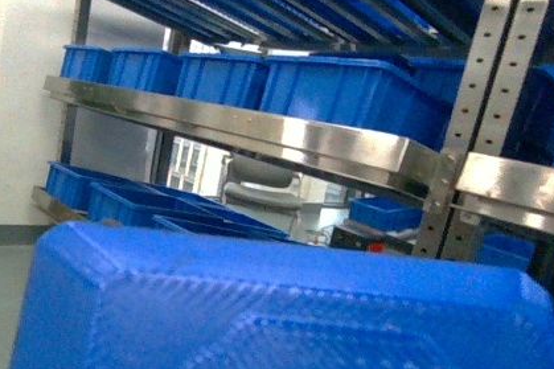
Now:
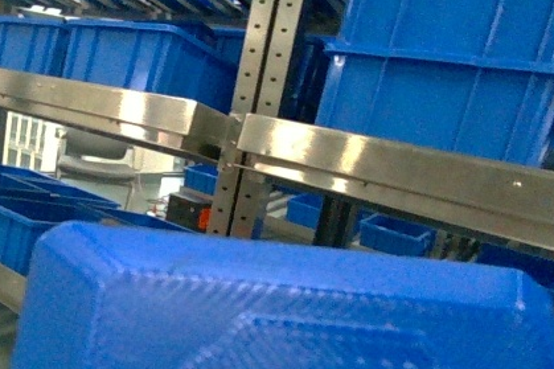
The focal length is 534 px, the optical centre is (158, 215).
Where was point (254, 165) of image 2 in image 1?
[468, 206]
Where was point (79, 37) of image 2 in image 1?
[279, 72]
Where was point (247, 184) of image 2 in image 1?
[459, 225]
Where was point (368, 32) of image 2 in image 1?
out of view
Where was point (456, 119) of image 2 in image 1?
out of view
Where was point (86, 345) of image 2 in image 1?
on the gripper
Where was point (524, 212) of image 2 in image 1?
out of view
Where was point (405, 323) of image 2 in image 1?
on the gripper
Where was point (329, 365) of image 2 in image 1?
on the gripper
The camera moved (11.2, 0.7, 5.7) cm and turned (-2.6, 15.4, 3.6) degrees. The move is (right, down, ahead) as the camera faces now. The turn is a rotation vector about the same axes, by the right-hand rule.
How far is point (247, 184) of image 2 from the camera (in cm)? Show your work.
In image 1: (459, 225)
Lens distortion: small
Corrected for the turn = (459, 225) rotated by (2.6, -15.4, -3.6) degrees = (291, 188)
Disparity in x = 291 - 247 = 44 px
Pixels from centre = 291 - 158 = 133 px
Depth = (focal length * move right - pixels from centre * move ahead) / disparity = (534 * 11.2 - 133 * 5.7) / 44 = (5980.8 - 758.1) / 44 = 5222.7 / 44 = 118.7 cm
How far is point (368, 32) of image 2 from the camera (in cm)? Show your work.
In image 1: out of view, so can't triangulate
Depth ~ 90.8 cm
